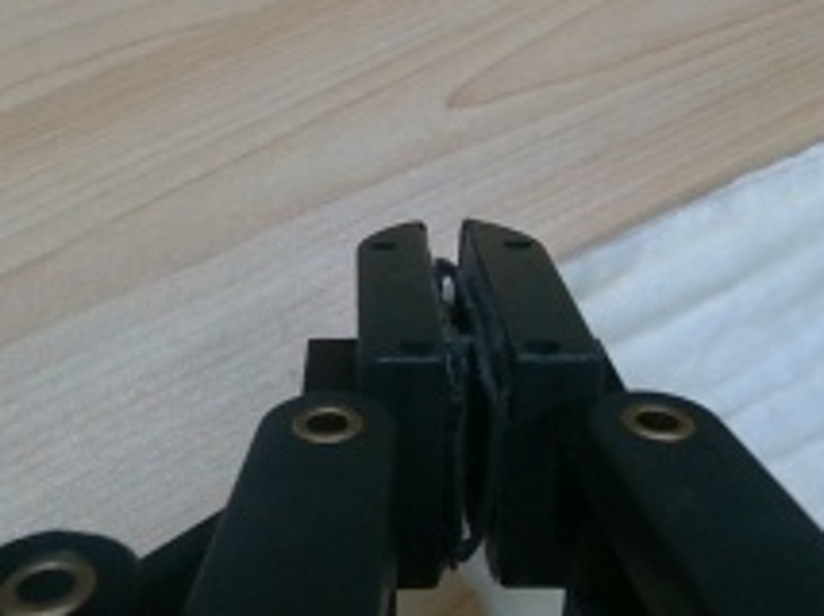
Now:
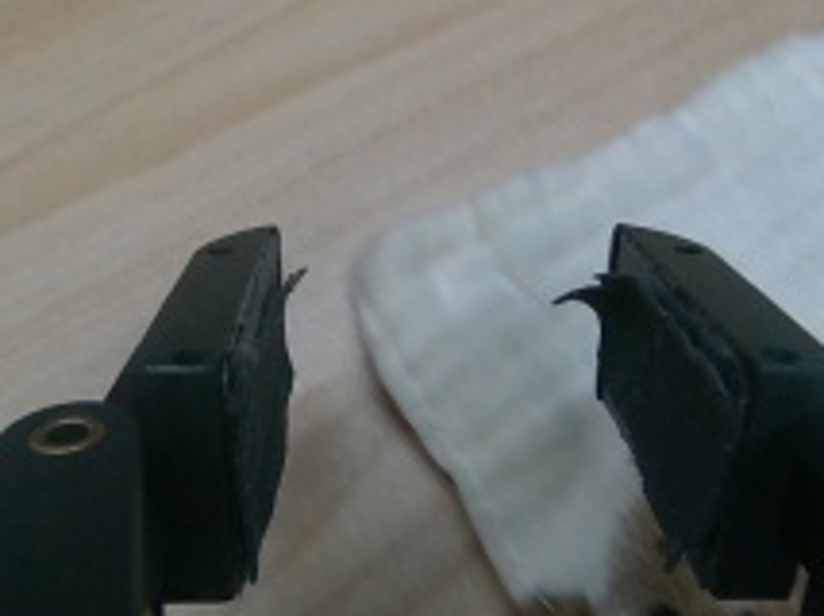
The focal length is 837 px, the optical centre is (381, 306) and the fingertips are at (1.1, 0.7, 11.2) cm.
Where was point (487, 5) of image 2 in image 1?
[501, 128]
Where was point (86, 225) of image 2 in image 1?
[125, 321]
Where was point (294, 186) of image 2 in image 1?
[319, 297]
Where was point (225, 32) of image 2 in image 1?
[256, 139]
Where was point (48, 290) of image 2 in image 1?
[90, 382]
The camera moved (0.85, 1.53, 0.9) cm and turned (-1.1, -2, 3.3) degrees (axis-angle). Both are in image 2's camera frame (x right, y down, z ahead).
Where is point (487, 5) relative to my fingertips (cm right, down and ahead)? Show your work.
Same point in image 1: (501, 128)
Lens distortion: small
Corrected for the turn = (501, 128) rotated by (1.1, 2, -3.3) degrees = (521, 103)
Parallax in y = 103 - 5 = 98 px
Pixels from centre = 103 - 306 = -203 px
Depth = (focal length · move down - pixels from centre · move ahead) / parallax = (837 · 1.53 - (-203) · 0.9) / 98 = (1280.61 - (-182.7)) / 98 = 1463.31 / 98 = 14.9 cm
Right of the camera = (x - centre x) · depth / focal length = (487 - 381) · 14.9 / 837 = 1.9 cm
Down from the camera = (y - centre y) · depth / focal length = (5 - 306) · 14.9 / 837 = -5.4 cm
From the fingertips = (right, down, depth) - fingertips = (1.9, -5.4, 14.9) - (1.1, 0.7, 11.2) = (0.8, -6.1, 3.7) cm
Between the fingers? no
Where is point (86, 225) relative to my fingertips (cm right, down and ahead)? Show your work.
Same point in image 1: (125, 321)
Lens distortion: small
Corrected for the turn = (125, 321) rotated by (1.1, 2, -3.3) degrees = (157, 319)
Parallax in y = 319 - 225 = 94 px
Pixels from centre = 319 - 306 = 13 px
Depth = (focal length · move down - pixels from centre · move ahead) / parallax = (837 · 1.53 - 13 · 0.9) / 94 = (1280.61 - 11.7) / 94 = 1268.91 / 94 = 13.5 cm
Right of the camera = (x - centre x) · depth / focal length = (86 - 381) · 13.5 / 837 = -4.8 cm
Down from the camera = (y - centre y) · depth / focal length = (225 - 306) · 13.5 / 837 = -1.3 cm
From the fingertips = (right, down, depth) - fingertips = (-4.8, -1.3, 13.5) - (1.1, 0.7, 11.2) = (-5.9, -2.0, 2.3) cm
Between the fingers? no
